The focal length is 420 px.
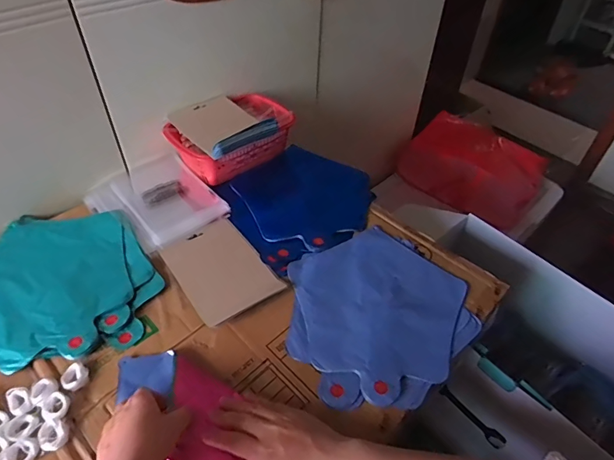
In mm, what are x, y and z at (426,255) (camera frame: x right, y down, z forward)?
(187, 40, 653)

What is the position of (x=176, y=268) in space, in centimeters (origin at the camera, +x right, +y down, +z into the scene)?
(-18.6, 5.4, 59.8)

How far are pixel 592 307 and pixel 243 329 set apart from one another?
636mm

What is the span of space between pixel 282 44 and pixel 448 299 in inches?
25.85

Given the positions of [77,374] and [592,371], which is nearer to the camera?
[77,374]

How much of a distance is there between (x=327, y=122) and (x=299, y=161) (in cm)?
63.3

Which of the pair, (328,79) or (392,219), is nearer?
(392,219)

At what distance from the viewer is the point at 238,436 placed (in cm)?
41.7

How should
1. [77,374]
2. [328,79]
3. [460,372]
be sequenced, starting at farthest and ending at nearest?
[328,79]
[460,372]
[77,374]

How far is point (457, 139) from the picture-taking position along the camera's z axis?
1444 mm

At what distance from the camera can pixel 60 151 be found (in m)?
0.67

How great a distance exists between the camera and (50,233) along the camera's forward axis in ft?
2.08

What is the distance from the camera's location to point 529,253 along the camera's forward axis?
2.633 ft

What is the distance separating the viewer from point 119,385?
0.48 metres

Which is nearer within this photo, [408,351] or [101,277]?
[408,351]

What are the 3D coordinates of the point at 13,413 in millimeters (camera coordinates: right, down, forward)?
(-314, 196, 448)

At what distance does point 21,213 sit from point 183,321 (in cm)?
35.1

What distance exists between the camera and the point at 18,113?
0.62 metres

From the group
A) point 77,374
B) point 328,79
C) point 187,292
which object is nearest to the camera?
point 77,374

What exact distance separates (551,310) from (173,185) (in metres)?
0.76

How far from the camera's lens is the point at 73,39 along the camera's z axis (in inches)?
23.70

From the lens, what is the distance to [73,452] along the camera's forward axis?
43.1 cm

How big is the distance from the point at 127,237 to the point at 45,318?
157 mm
